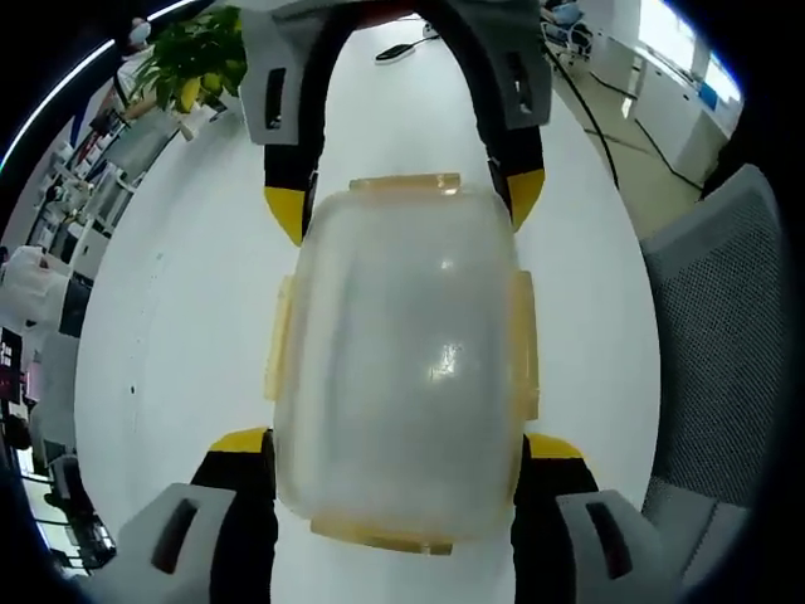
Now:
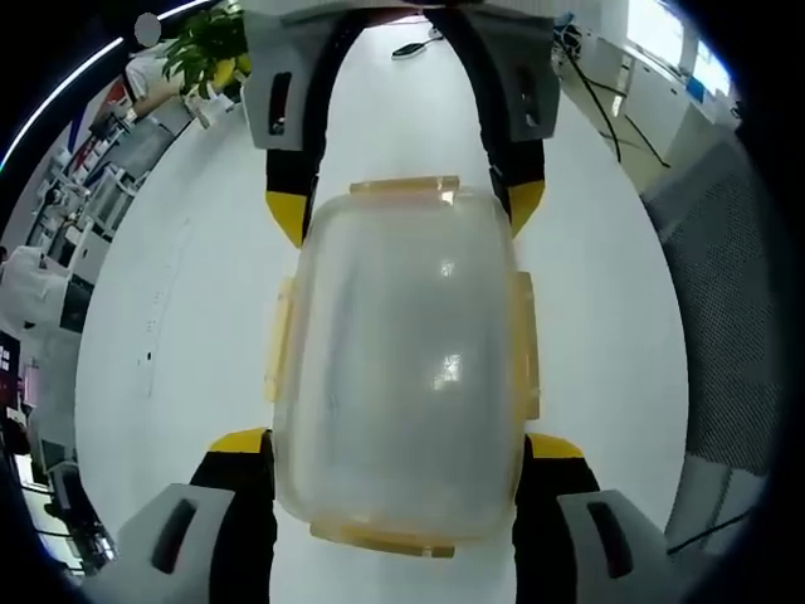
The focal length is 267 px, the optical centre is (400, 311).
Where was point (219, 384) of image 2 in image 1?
[188, 431]
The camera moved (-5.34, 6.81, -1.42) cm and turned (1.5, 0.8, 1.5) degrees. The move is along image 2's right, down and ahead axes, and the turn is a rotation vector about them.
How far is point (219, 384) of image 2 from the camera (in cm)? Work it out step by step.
Match in image 1: (188, 431)
Lens distortion: too large to triangulate
Estimated depth ≈ 19.6 cm
